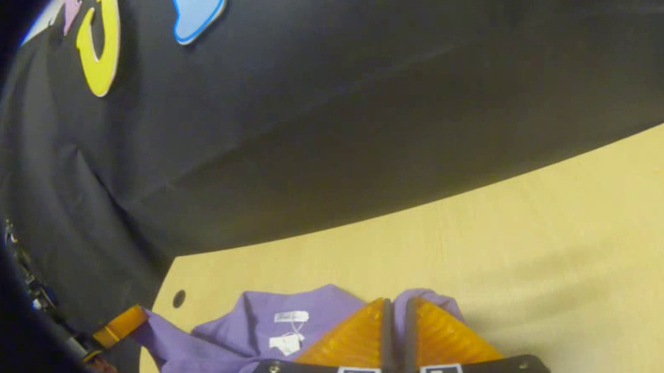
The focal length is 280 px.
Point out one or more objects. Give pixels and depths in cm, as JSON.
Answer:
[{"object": "garment", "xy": [252, 342], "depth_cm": 28.0}, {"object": "table", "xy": [572, 270], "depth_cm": 15.3}]

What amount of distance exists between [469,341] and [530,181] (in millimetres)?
254

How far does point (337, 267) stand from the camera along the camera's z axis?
0.32 meters

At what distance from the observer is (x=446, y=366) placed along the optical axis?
2.58 inches

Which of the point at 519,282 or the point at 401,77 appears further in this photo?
the point at 401,77

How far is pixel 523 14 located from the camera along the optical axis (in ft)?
0.50

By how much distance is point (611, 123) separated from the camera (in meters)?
0.18

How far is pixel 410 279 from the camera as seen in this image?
25.3 cm

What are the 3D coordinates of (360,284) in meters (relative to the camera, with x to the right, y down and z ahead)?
(0.027, 0.124, 0.284)

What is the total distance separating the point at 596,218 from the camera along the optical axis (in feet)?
0.54

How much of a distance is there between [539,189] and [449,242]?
0.409 ft

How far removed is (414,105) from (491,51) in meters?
0.10

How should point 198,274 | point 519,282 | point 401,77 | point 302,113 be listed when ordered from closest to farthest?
point 519,282 → point 401,77 → point 302,113 → point 198,274

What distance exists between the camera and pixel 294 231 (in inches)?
16.93

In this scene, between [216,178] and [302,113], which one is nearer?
[302,113]

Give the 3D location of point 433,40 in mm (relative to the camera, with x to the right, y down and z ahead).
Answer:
(84, -149, 198)

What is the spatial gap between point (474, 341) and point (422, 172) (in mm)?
241

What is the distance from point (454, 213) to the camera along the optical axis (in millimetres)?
287
